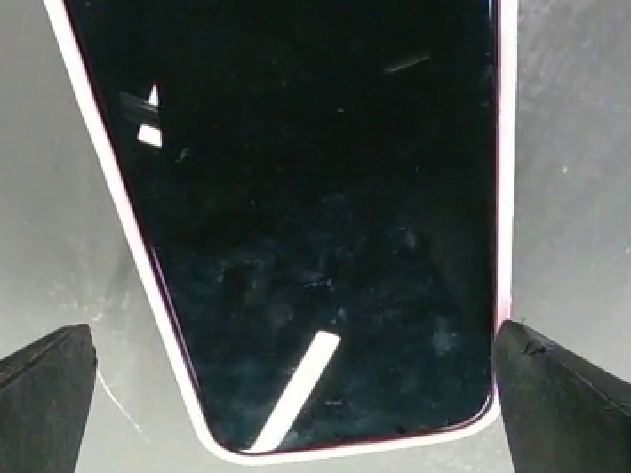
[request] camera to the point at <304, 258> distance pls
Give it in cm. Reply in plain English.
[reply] The camera is separated from the point at <304, 258> by 14.7 centimetres.
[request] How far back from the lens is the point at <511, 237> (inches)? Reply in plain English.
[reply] The point at <511, 237> lies at roughly 5.9 inches from the camera.
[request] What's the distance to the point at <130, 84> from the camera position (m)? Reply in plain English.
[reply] The depth of the point at <130, 84> is 0.123 metres.
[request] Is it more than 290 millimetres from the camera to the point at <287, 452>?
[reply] nope
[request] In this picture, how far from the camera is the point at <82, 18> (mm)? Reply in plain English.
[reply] Relative to the camera, the point at <82, 18> sits at a depth of 116 millimetres.
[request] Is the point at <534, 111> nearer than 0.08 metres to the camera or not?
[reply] nope
